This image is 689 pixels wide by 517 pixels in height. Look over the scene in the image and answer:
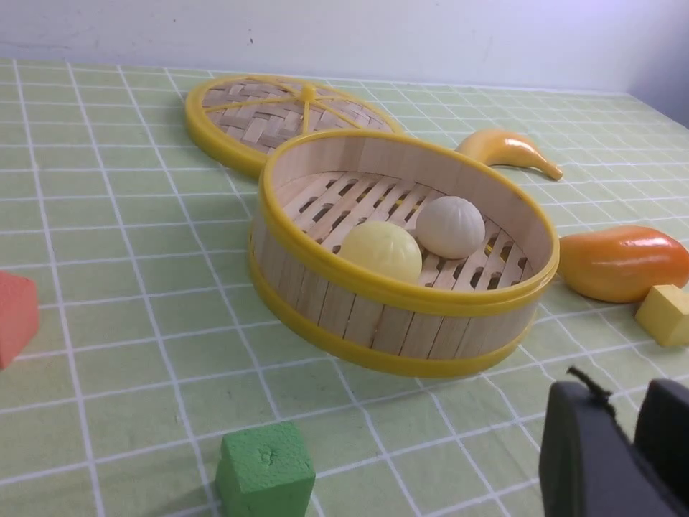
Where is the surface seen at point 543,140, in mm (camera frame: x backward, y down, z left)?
(-830, -152, -256)

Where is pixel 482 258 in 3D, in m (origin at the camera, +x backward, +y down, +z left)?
(-0.495, 0.000, -0.106)

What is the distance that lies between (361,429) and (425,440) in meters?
0.04

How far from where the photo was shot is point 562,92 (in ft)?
3.34

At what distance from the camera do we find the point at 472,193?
0.55 meters

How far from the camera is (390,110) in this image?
2.564 feet

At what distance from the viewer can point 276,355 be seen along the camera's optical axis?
40.2 cm

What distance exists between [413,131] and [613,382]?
0.39 m

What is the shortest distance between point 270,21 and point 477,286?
44.1 centimetres

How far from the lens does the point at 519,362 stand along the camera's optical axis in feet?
1.47

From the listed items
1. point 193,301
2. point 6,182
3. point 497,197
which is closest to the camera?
point 193,301

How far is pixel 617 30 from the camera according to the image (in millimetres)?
976

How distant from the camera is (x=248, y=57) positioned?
0.76 metres

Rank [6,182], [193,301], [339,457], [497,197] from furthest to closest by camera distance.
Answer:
[497,197], [6,182], [193,301], [339,457]

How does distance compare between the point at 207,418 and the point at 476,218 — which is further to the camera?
the point at 476,218

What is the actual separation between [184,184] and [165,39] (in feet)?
0.82

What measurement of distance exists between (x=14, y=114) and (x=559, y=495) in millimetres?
587

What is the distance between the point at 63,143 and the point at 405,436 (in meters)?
0.38

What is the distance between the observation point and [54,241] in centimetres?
44.2

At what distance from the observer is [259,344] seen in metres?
0.41

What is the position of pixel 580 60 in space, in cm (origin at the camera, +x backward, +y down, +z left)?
(-98.3, -30.1, -35.9)

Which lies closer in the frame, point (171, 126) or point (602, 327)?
point (602, 327)

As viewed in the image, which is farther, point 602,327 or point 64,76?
point 64,76
